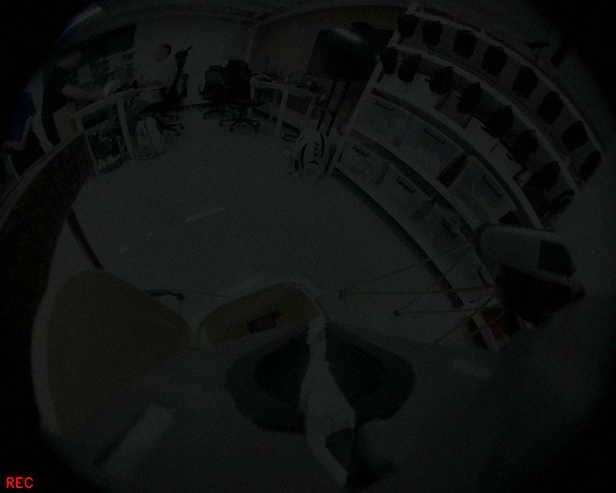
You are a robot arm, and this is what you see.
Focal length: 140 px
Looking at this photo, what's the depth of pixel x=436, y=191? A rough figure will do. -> That's 966 millimetres.
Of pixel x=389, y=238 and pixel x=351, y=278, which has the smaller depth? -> It's pixel x=351, y=278.
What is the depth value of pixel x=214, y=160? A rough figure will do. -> 1082 millimetres, roughly.
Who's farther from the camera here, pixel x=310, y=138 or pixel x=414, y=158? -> The more distant is pixel x=310, y=138.
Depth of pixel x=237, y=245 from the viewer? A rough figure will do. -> 727 millimetres.
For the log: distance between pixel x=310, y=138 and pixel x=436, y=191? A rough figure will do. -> Approximately 1162 millimetres.
